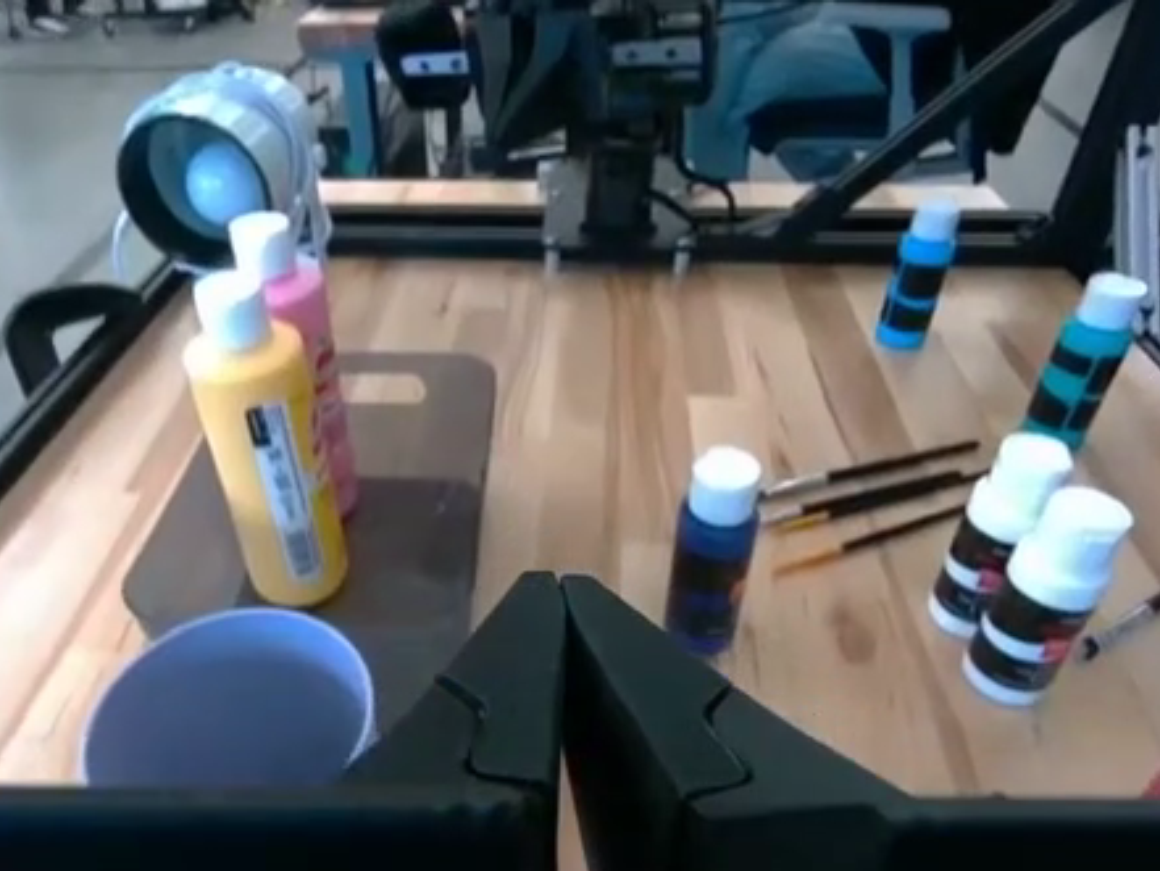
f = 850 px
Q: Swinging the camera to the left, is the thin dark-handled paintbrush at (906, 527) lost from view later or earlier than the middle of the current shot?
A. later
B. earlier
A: B
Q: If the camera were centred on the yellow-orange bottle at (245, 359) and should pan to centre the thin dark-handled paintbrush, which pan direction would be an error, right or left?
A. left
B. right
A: A
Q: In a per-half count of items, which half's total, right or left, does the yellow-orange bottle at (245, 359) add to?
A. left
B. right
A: A
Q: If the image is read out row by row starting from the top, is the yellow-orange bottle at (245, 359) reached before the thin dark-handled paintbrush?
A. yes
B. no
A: A
